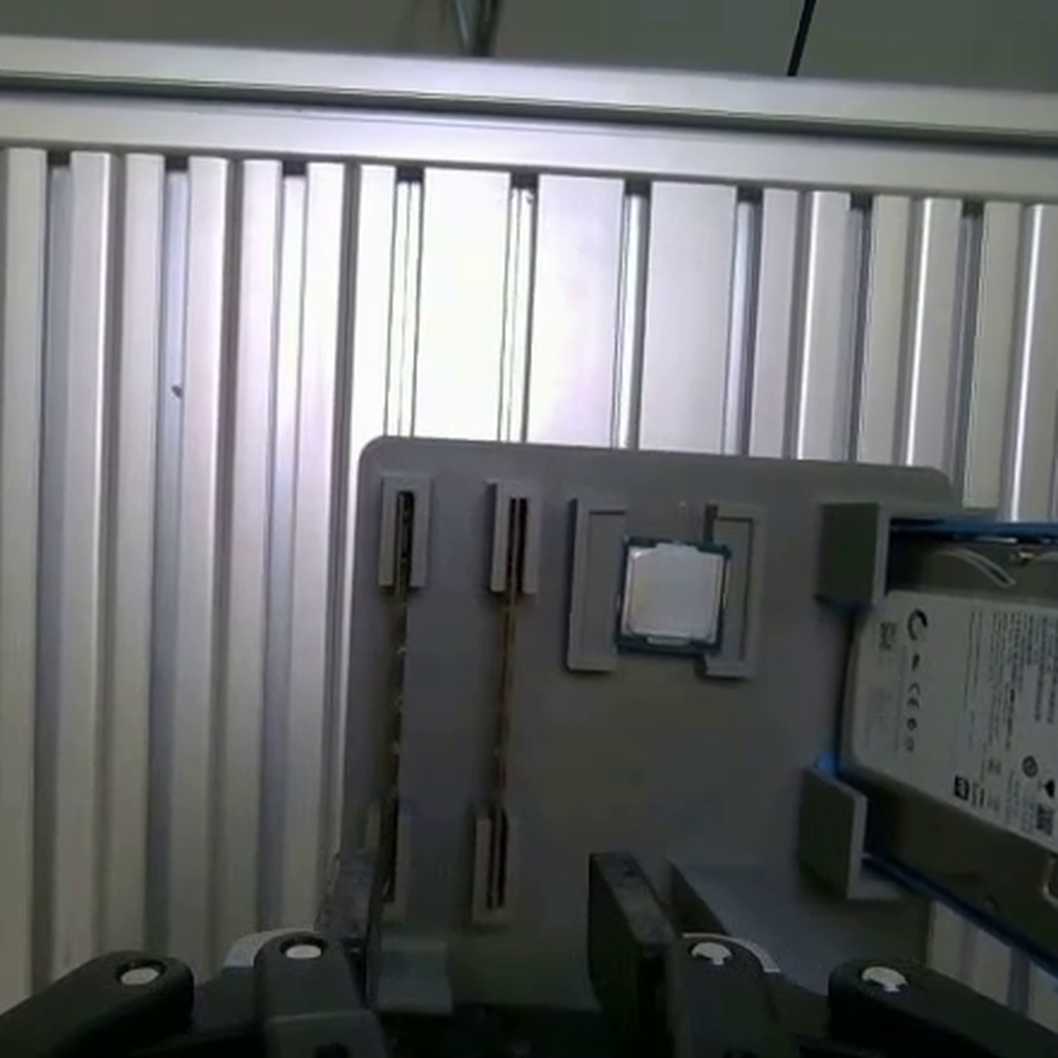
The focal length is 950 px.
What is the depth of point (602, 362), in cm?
32.6
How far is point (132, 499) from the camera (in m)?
0.325
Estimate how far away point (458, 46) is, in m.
0.324
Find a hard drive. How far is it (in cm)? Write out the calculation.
Position in the image: (1016, 676)
Endpoints: (1012, 539), (1012, 932)
Apparent size = 932 - 539 = 393 px
Physical size ≈ 10.0 cm
Depth = focal length * physical size / apparent size = 950 * 10.0 / 393 = 24.2 cm
